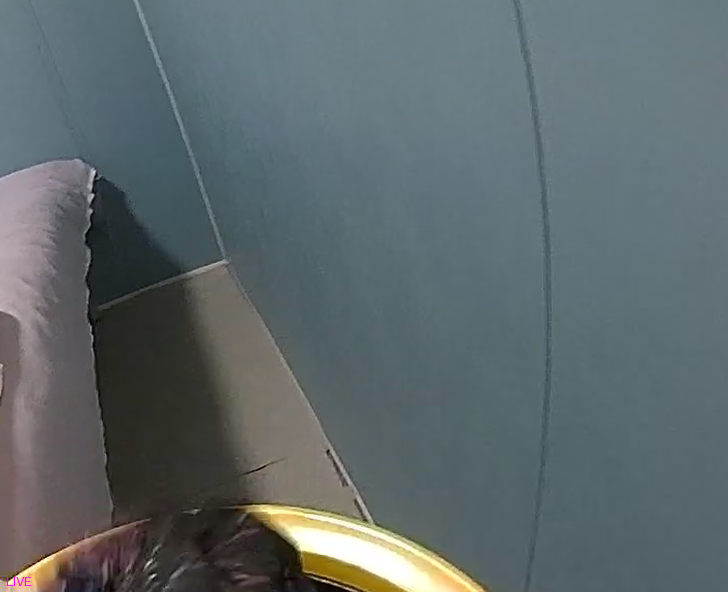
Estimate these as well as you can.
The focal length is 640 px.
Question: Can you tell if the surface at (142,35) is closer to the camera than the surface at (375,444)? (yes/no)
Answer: no

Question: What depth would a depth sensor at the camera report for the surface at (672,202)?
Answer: 19.9 cm

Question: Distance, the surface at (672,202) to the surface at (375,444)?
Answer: 60.2 cm

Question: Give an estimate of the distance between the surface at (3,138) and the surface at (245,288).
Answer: 75.4 cm

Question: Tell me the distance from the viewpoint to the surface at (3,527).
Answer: 38.0 cm

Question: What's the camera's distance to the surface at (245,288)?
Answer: 158.0 cm

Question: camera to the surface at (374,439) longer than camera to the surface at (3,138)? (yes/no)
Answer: no

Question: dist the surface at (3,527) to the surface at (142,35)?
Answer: 141.9 cm

